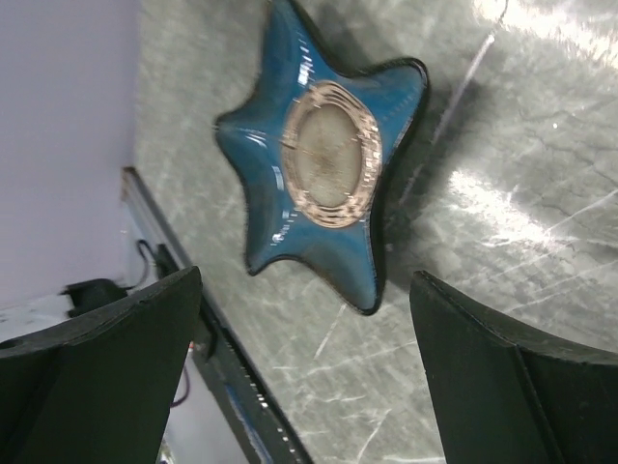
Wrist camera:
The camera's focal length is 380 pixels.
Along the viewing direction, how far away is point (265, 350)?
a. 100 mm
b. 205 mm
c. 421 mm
c
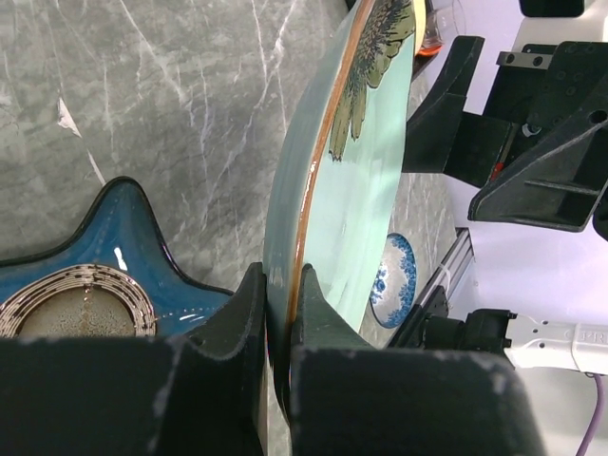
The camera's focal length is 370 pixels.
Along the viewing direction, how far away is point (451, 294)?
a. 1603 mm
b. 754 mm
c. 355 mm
b
